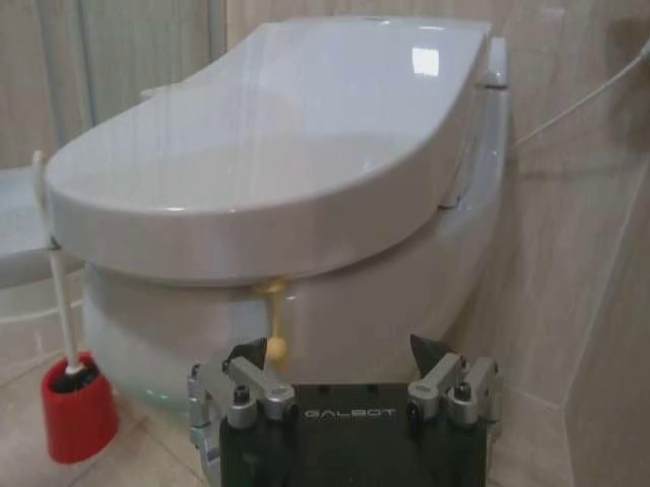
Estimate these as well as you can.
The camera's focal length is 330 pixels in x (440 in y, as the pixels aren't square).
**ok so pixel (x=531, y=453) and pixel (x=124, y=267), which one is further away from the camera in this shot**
It would be pixel (x=531, y=453).

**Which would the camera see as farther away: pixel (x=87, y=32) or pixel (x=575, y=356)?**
pixel (x=87, y=32)

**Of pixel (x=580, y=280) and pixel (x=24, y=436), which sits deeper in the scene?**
Pixel (x=580, y=280) is the farther one.

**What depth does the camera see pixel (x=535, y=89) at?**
Looks like 0.622 m.

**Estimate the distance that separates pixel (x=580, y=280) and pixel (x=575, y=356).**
Just about 0.114 m.

